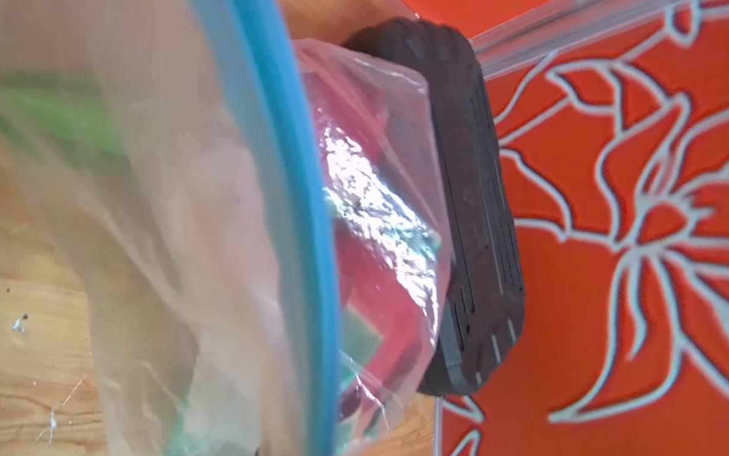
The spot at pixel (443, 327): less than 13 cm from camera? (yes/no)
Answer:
no
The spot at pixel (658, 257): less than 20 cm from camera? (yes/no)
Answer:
no
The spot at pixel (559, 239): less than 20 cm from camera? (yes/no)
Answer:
no
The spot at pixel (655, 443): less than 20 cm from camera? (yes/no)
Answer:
no
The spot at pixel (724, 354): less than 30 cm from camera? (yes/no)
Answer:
no
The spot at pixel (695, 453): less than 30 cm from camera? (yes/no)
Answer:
no
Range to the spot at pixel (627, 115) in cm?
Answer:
around 42.9 cm
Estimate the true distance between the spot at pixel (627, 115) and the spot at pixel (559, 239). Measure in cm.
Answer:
around 11.8 cm
